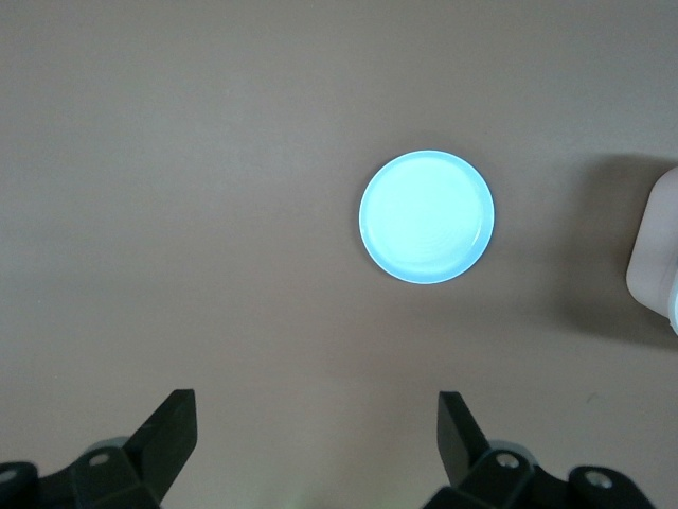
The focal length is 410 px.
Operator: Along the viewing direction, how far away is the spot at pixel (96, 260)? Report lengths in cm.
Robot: Close to 64.9 centimetres.
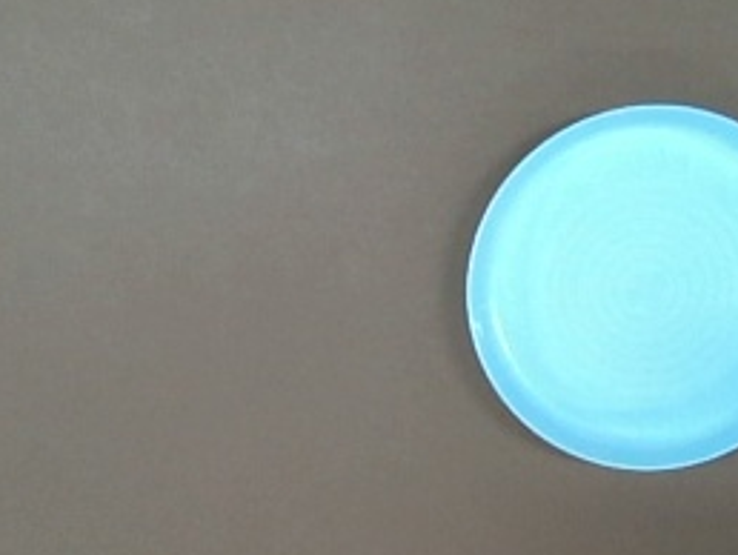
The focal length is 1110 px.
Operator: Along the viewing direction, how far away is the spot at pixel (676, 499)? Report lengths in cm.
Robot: Close to 58.6 centimetres.
